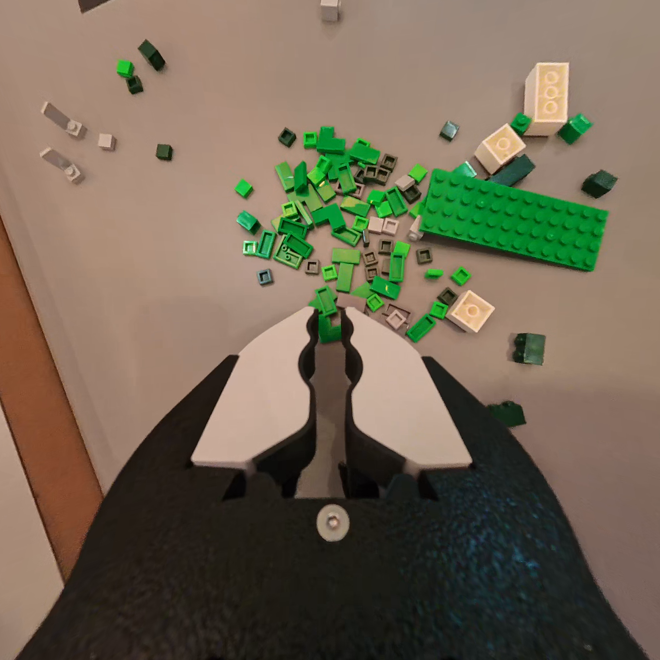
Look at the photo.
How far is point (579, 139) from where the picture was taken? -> It's about 15.5 cm away.
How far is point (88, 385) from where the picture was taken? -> It's about 16.6 cm away.
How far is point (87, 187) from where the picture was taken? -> It's about 17.1 cm away.
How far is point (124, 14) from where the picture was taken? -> It's about 17.4 cm away.
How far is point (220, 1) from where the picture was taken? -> It's about 17.1 cm away.
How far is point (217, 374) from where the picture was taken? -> It's about 8.7 cm away.
